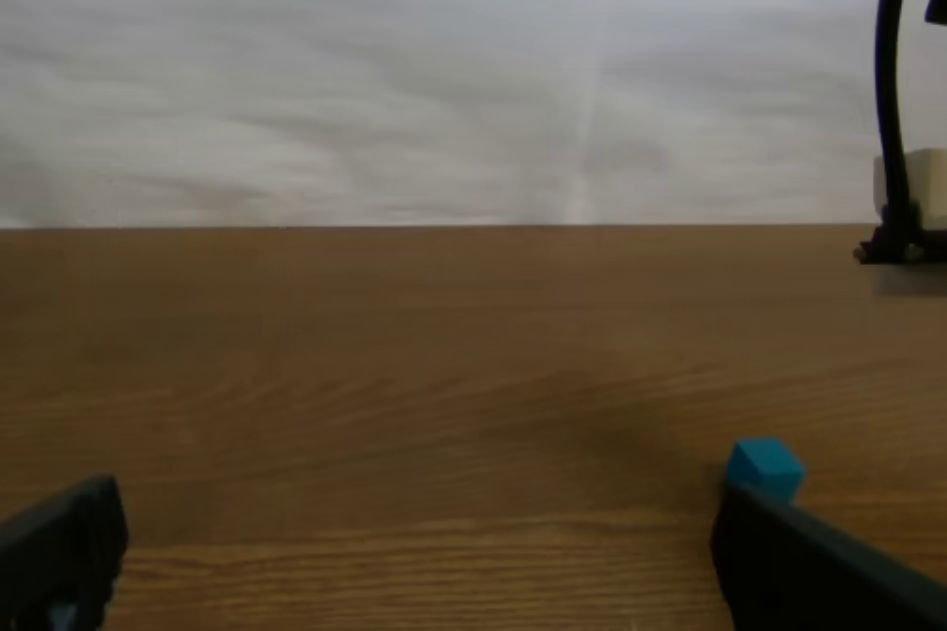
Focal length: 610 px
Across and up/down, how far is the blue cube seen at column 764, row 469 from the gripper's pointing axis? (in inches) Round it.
7 inches right, 6 inches down

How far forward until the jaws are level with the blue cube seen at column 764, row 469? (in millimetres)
189 millimetres

